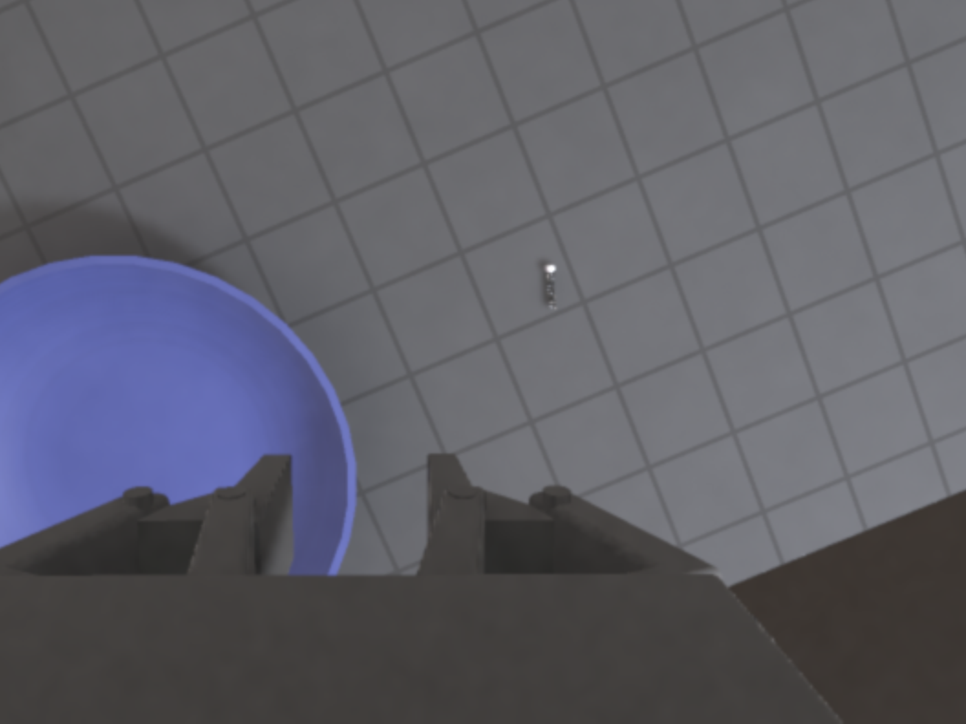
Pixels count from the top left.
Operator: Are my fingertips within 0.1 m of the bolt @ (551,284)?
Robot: no
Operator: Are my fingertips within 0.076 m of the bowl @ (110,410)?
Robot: no
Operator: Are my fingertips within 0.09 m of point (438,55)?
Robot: no
